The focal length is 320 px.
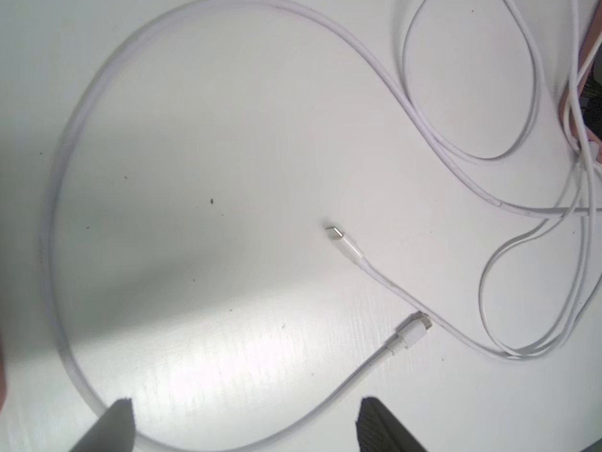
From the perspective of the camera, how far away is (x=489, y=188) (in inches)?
9.65

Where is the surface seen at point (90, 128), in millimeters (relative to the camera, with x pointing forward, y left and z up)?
(131, 95, 41)

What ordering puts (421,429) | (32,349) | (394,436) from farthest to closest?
(421,429) > (32,349) > (394,436)

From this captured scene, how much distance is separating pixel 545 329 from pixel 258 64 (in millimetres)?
273

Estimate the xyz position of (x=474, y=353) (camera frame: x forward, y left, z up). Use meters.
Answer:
(0.243, -0.114, -0.081)

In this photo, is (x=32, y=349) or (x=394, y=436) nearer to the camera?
(x=394, y=436)

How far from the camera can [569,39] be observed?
28.1cm

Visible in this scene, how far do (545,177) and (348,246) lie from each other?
0.175m

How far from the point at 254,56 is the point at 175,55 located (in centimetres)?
4.1

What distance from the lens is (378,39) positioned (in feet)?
0.661

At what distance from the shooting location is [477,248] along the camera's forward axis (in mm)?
241

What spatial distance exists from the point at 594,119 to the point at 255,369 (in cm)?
30.3

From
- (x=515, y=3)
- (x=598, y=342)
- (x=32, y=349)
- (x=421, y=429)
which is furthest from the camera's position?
(x=598, y=342)

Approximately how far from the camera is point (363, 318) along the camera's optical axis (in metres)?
0.200

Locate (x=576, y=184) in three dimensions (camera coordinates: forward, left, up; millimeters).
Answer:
(288, -205, 29)

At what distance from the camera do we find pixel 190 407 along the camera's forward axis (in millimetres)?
154

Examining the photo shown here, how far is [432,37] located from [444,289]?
0.149m

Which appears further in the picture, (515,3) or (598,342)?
(598,342)

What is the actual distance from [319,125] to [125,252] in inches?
4.71

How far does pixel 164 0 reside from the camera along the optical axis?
0.476ft

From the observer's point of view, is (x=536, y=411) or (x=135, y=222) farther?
(x=536, y=411)

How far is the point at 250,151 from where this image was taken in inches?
6.54

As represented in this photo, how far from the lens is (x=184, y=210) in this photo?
0.151 m
